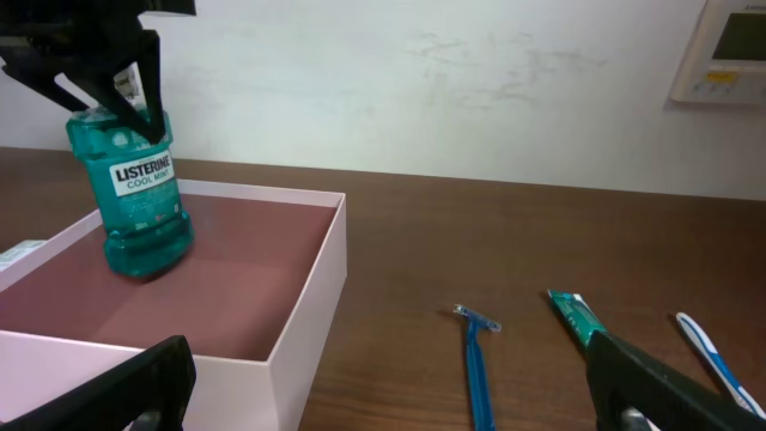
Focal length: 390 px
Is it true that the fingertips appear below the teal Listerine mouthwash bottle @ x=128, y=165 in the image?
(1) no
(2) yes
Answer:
2
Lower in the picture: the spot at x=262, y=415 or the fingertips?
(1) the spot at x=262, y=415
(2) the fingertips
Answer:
1
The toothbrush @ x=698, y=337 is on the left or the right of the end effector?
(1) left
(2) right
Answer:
2
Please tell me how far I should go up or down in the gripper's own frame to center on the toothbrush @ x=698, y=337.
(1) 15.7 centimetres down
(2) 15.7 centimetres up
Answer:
1
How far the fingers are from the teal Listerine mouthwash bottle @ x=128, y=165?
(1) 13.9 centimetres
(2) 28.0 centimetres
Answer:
2
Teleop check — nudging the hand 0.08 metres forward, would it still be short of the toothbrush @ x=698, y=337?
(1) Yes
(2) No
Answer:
1
